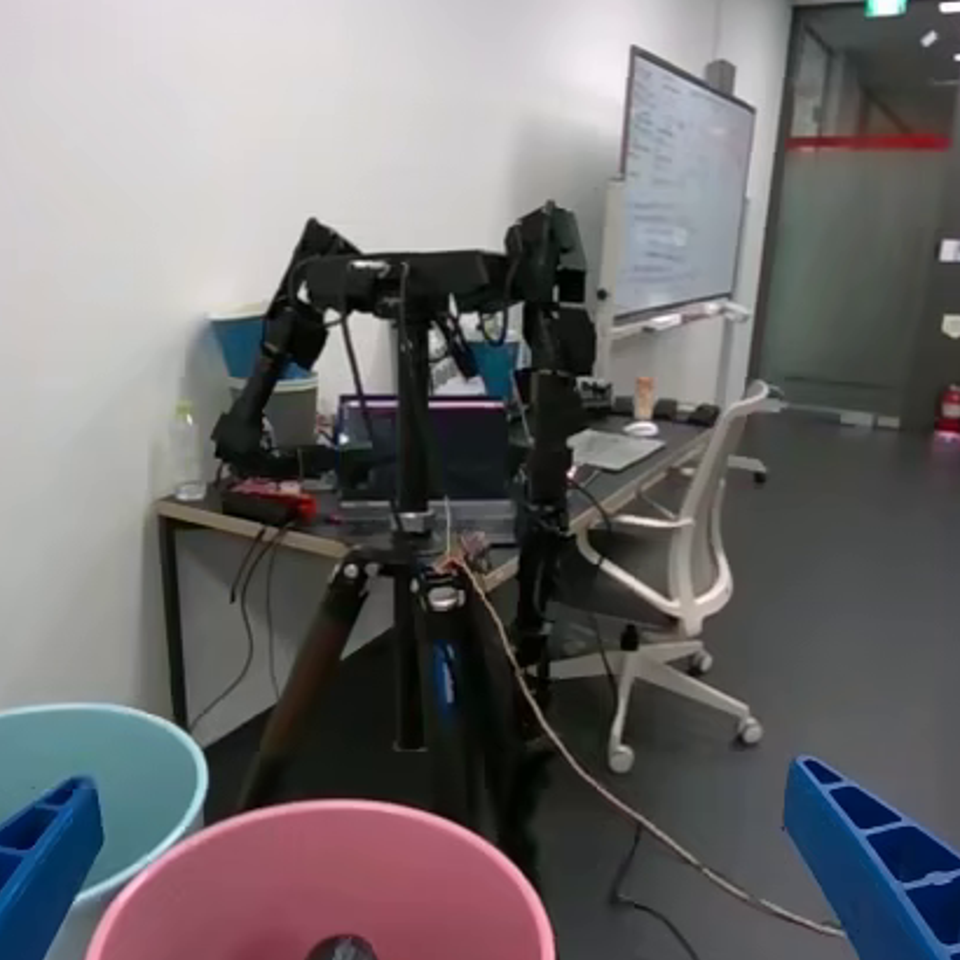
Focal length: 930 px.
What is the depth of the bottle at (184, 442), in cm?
202.1
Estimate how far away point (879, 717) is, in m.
2.568
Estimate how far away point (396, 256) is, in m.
0.856
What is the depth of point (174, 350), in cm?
193.1
